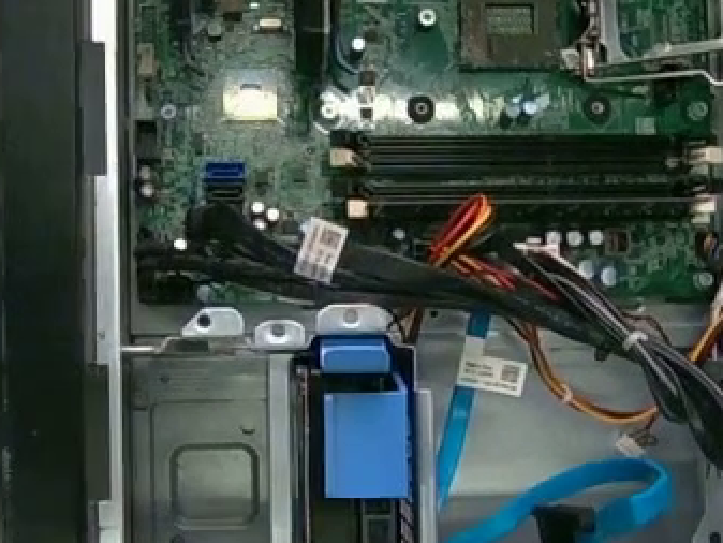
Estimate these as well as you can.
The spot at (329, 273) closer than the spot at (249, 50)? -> Yep
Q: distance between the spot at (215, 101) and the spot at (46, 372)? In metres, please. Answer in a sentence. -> Going straight from the spot at (215, 101) to the spot at (46, 372) covers 0.193 metres.
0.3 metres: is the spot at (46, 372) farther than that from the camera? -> Nope
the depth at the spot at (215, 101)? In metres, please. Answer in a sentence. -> Relative to the camera, the spot at (215, 101) sits at a depth of 0.356 metres.
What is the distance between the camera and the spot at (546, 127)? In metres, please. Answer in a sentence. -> The spot at (546, 127) sits 0.369 metres from the camera.
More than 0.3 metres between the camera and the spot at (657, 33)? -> Yep
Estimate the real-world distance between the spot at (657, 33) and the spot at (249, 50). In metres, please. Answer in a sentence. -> As the crow flies, the spot at (657, 33) to the spot at (249, 50) is 0.173 metres.
